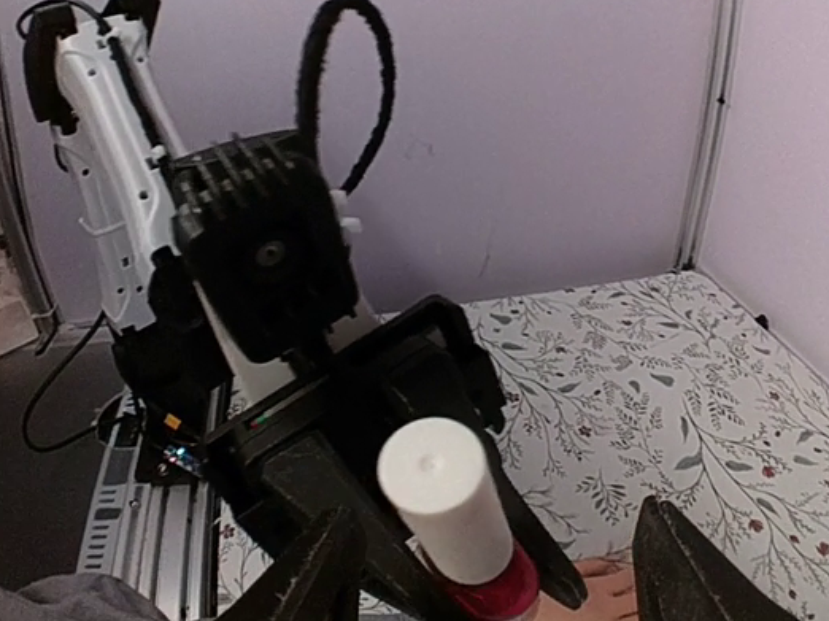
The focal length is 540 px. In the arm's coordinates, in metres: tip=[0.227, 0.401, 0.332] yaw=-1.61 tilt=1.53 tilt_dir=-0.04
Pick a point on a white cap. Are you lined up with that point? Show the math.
White cap: at (434, 474)
Going straight down, the gripper lands at: (494, 538)
Error right in the image ≈ -0.010 m
Error up in the image ≈ -0.011 m (as if seen from straight overhead; perspective puts the point's pixel above the landing spot)
Image right, in the arm's axes = (cos(yaw), sin(yaw)) = (cos(-1.61), sin(-1.61)) = (-0.039, -0.999)
Image up, in the arm's axes = (-sin(yaw), cos(yaw)) = (0.999, -0.039)
Move = error right × image right + error up × image up = -0.010 × (-0.039, -0.999) + (-0.011) × (0.999, -0.039) = (-0.011, 0.010) m
Target = tip + move = (0.227, 0.401) + (-0.011, 0.010) = (0.216, 0.411) m
Distance to move = √((-0.011)² + 0.010²) = 0.015 m
Lined up (within 0.02 m)? 0.015 < 0.02, so yes
